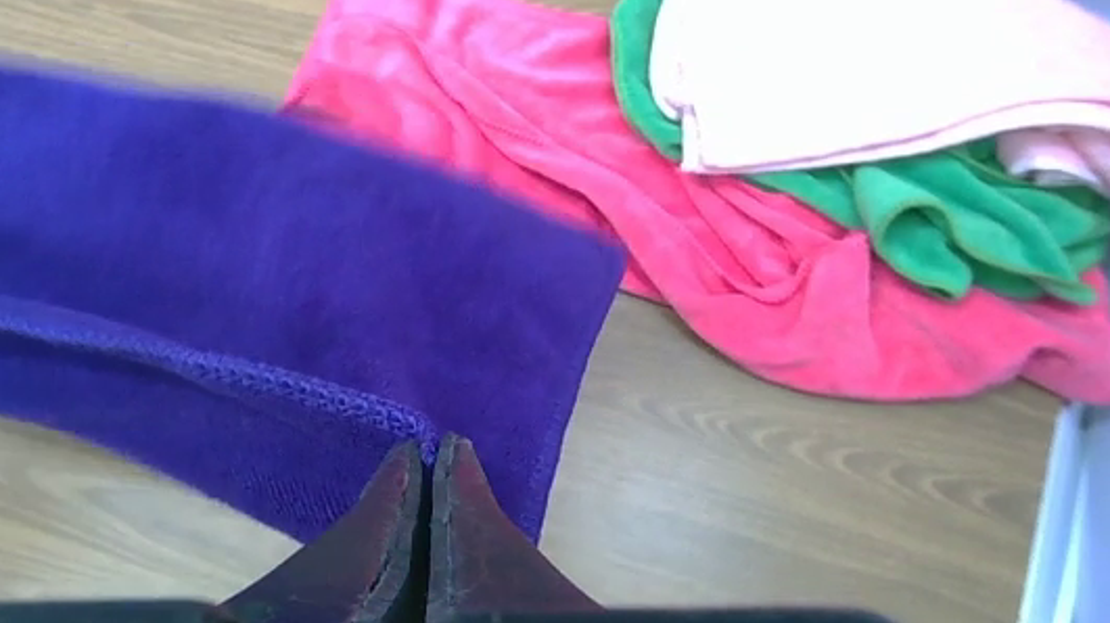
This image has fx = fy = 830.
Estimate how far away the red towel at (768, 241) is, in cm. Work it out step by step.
Actual size ~ 50.2 cm
Edges: (326, 14), (1074, 398)
Size in pixels = sqrt((1074 - 326)**2 + (398 - 14)**2) = 841 px
Depth = focal length * actual size / size in pixels = 830 * 50.2 / 841 = 49.5 cm
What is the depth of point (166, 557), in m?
0.482
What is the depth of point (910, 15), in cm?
45.5
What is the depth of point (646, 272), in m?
0.465
